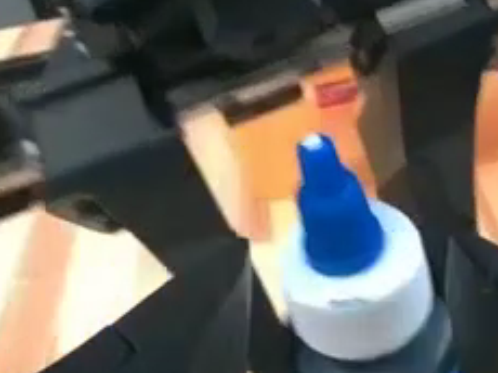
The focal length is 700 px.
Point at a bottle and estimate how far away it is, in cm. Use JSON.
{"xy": [367, 313], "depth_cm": 11.6}
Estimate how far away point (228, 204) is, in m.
0.47
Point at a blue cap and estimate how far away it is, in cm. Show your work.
Pixel: (343, 235)
Opposite edges: (327, 139), (349, 274)
Size in pixels = sqrt((349 - 327)^2 + (274 - 139)^2) = 137 px
True size ≈ 2.3 cm
Distance = focal length * true size / size in pixels = 700 * 2.3 / 137 = 11.8 cm
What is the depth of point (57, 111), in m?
0.13
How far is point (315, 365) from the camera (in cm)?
12.8
